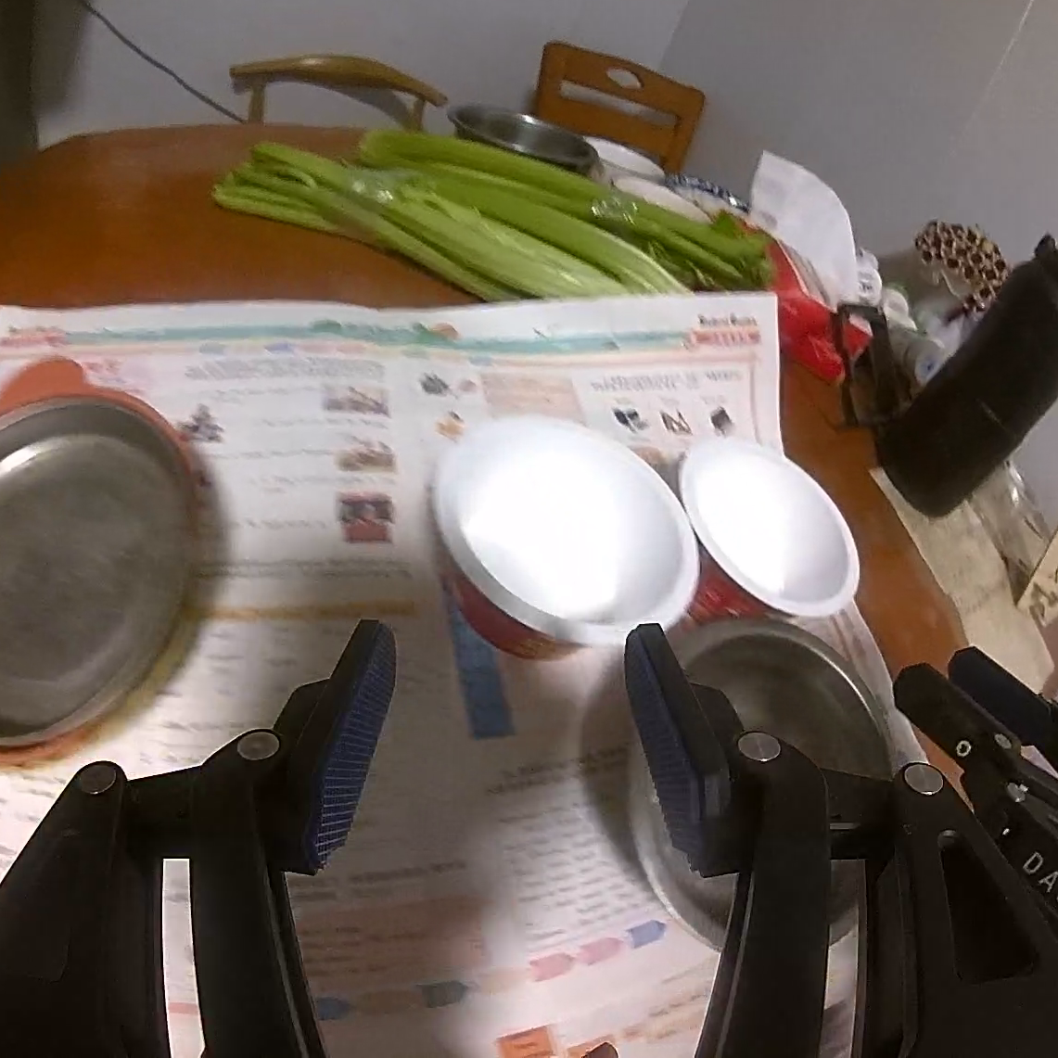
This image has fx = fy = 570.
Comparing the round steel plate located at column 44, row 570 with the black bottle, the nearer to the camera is the round steel plate.
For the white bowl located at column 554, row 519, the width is 11 cm.
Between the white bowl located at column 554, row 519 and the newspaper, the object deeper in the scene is the white bowl.
